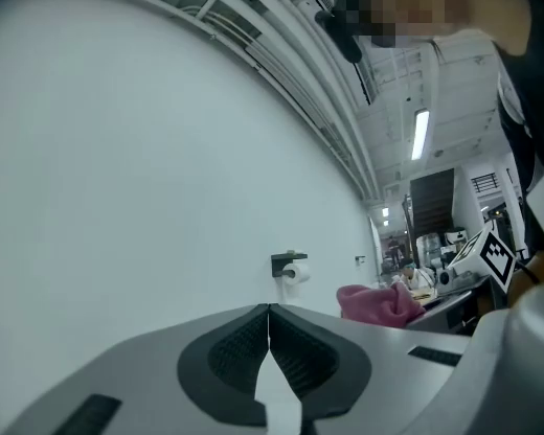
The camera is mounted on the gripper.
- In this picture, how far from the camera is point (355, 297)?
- about 15.7 centimetres
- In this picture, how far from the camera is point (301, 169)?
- about 121.4 centimetres
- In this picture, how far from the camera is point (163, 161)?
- about 41.6 centimetres
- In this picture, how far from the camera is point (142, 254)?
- about 31.5 centimetres
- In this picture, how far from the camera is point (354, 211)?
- about 256.5 centimetres
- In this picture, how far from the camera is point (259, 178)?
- about 76.6 centimetres
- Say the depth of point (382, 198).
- about 381.1 centimetres
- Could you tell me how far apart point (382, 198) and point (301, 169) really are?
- about 378.1 centimetres
